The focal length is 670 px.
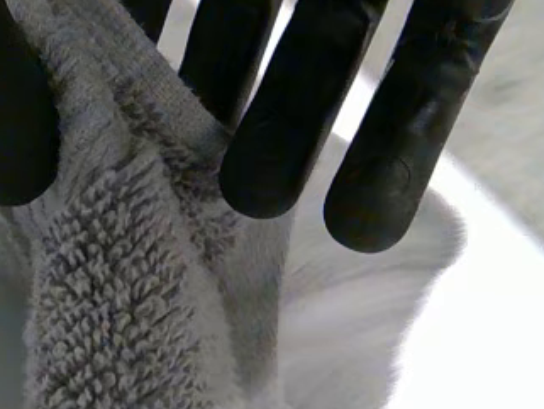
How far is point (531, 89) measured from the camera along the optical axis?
61.8cm

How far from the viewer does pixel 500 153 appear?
63.6 cm

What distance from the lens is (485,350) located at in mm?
385

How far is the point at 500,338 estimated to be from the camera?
0.414 metres

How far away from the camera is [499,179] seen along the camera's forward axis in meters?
0.640

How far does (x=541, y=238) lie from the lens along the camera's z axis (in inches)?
24.96

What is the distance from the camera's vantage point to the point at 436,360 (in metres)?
0.331

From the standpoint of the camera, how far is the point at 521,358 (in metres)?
0.417

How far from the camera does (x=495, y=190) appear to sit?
643 mm
